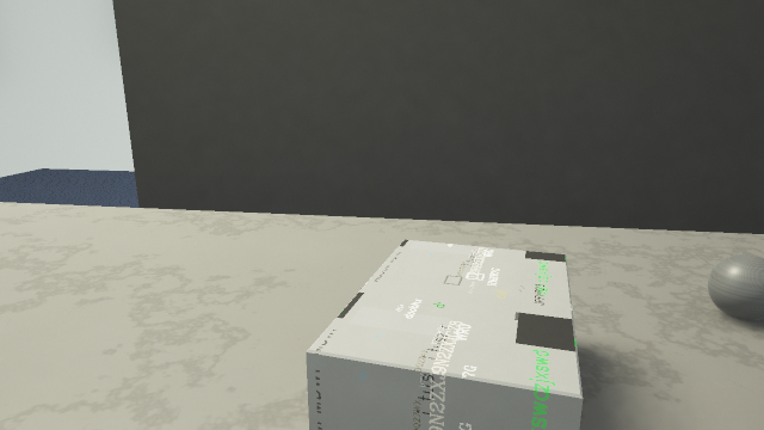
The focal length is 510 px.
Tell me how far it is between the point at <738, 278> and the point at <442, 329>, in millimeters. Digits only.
212
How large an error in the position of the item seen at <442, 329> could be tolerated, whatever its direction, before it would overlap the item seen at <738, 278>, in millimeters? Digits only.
105
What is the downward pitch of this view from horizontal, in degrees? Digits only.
15
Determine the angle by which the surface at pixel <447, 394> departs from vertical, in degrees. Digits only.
0
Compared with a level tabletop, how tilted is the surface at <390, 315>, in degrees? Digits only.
0
